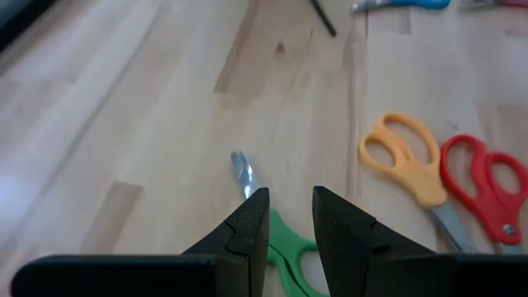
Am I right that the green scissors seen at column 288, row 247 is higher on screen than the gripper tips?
No
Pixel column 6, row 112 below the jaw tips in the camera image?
No
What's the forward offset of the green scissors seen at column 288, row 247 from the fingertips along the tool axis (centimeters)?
About 3.6 cm
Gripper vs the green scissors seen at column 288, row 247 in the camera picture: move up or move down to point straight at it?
Down
